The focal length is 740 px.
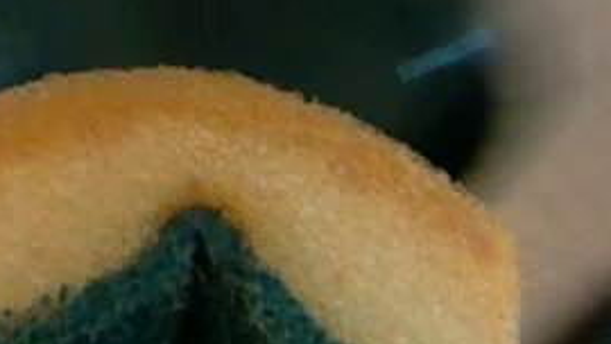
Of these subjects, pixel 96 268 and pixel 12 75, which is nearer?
pixel 96 268

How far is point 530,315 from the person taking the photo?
28.7cm

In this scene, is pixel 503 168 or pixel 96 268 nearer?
pixel 96 268

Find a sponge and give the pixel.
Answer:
(193,304)

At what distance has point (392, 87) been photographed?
0.787ft

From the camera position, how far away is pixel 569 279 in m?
0.288

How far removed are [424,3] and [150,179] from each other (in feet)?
0.605

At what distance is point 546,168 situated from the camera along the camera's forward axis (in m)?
0.270

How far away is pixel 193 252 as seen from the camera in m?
0.065

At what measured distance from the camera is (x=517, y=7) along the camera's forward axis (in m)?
0.247

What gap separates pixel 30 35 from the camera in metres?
0.197

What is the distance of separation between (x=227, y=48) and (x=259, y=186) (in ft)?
0.515

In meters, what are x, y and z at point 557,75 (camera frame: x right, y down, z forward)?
(0.081, -0.032, 0.260)

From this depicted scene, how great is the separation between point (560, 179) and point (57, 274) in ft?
0.778

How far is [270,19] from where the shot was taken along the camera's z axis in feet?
0.721

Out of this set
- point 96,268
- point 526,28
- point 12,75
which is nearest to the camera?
point 96,268

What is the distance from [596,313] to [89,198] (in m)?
0.268

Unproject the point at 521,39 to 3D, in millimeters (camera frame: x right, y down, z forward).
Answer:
(67, -43, 251)
